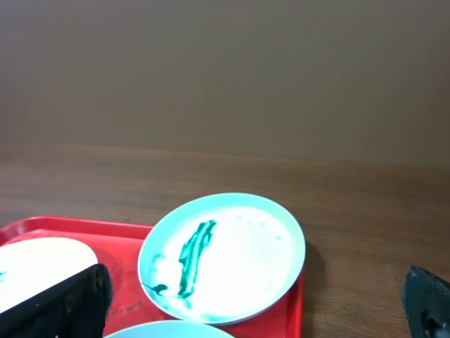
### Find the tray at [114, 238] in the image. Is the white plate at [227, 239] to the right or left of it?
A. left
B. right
B.

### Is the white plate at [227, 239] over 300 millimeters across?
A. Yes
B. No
B.

